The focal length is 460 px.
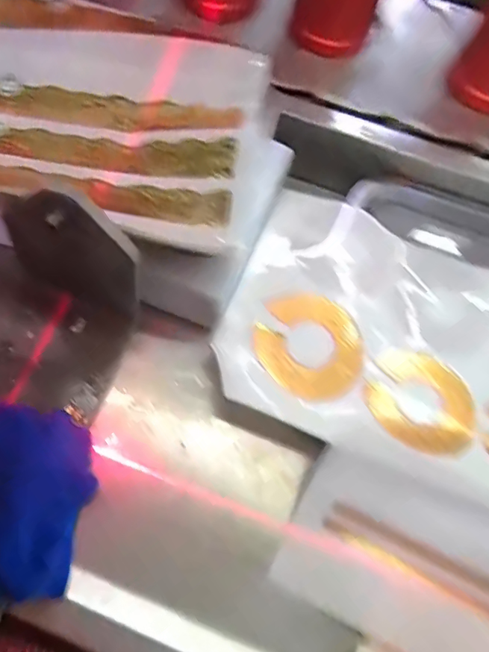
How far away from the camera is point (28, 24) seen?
17.27 inches

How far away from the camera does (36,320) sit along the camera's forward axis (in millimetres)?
353

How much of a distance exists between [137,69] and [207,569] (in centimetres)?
43.0

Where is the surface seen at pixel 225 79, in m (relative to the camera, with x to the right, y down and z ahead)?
(-0.027, -0.211, 0.457)

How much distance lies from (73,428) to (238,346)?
139mm

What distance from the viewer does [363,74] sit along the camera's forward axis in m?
0.525

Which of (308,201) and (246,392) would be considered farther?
(308,201)

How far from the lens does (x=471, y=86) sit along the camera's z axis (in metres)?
0.527

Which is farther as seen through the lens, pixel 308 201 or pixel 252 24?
pixel 252 24

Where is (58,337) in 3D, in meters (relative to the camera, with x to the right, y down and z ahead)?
(-0.151, 0.013, 0.348)

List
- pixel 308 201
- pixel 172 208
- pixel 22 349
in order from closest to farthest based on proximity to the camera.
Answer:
1. pixel 22 349
2. pixel 172 208
3. pixel 308 201

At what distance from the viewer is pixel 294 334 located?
0.384 m

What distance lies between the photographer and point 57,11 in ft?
1.473

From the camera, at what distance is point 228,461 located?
34.8 centimetres

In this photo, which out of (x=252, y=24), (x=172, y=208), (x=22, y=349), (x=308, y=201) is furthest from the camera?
(x=252, y=24)

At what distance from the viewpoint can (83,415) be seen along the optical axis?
1.069 ft

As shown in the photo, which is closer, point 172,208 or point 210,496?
point 210,496

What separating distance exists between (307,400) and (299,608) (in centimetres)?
14.8

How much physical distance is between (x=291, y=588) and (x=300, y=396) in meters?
0.139

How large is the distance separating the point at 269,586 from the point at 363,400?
6.11 inches

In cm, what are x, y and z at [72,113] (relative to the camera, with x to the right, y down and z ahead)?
(-15.5, -17.6, 40.8)

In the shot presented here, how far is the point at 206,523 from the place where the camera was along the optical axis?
1.099ft

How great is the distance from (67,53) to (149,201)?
0.176 meters
